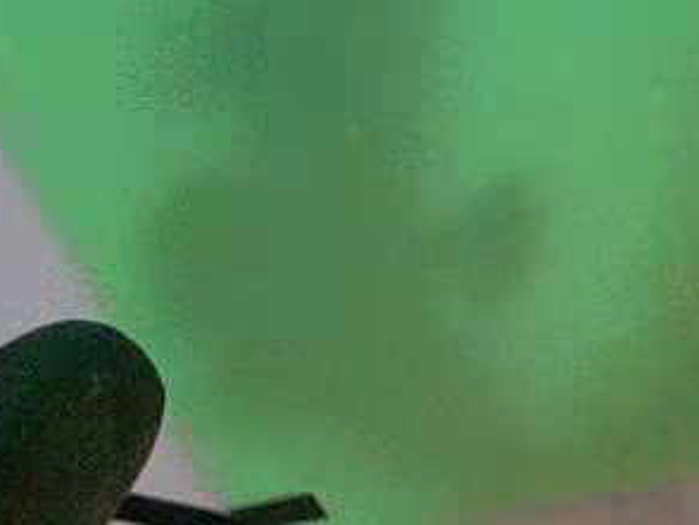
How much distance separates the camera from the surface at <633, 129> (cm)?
Roughly 23.6 cm
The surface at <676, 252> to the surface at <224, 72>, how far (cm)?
Roughly 13.2 cm
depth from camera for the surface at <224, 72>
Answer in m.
Roughly 0.217 m
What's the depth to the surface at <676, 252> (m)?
Roughly 0.263 m
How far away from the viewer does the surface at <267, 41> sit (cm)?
Roughly 21.3 cm
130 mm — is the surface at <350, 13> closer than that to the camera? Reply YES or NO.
NO
